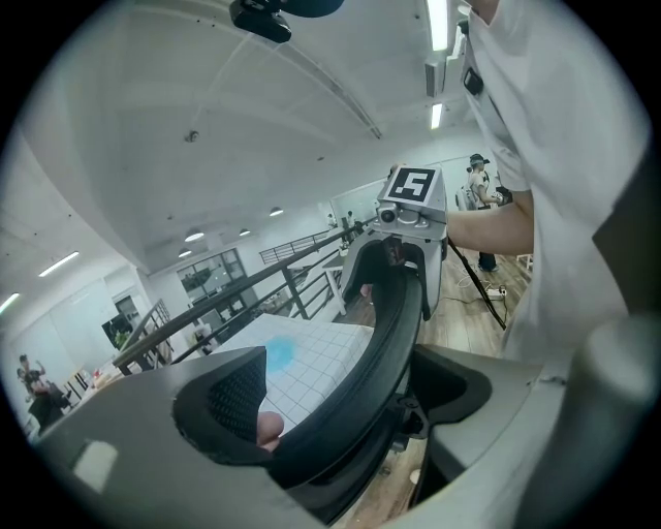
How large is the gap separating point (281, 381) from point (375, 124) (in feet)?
15.45

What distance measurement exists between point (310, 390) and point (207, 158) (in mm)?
3801

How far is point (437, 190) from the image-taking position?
0.515ft

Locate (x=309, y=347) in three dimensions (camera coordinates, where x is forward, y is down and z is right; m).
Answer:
(0.620, 0.351, -0.111)

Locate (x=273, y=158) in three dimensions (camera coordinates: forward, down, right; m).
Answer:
(3.232, -2.606, -1.511)

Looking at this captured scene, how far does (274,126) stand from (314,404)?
3.73 m

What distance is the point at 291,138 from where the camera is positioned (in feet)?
9.30

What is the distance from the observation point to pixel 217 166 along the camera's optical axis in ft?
8.23

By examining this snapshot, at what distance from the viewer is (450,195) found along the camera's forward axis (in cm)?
365.3

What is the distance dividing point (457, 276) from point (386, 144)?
4212 millimetres

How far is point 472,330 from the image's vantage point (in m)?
1.08

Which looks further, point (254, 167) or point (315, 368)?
point (254, 167)

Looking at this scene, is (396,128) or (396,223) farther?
(396,128)

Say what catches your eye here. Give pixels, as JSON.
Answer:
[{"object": "curved backrest", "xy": [391, 332]}]

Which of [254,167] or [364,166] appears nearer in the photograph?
[254,167]

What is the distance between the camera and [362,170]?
4.54 metres

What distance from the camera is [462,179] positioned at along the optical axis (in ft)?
10.91

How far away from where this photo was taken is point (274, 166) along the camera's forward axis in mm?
3561
